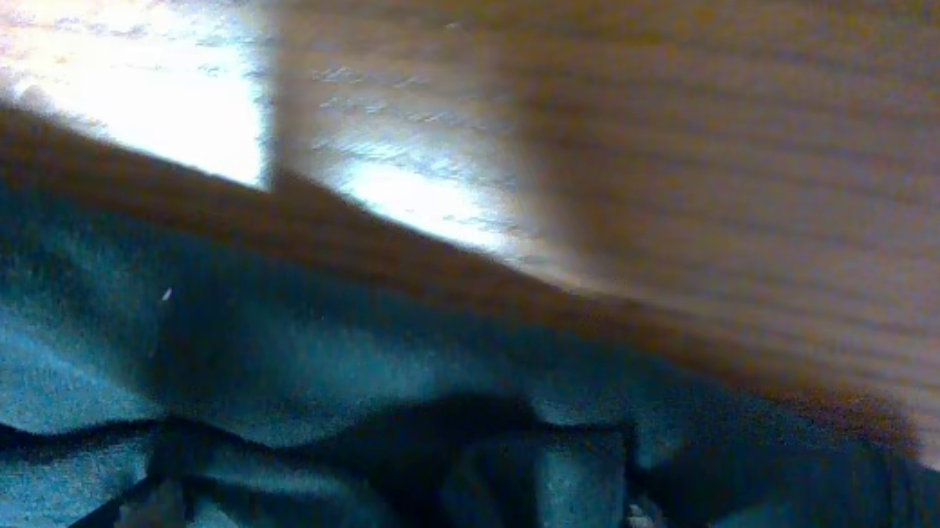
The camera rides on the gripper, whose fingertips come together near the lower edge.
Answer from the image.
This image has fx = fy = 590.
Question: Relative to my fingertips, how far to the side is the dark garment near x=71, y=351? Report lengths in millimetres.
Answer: 47 millimetres left

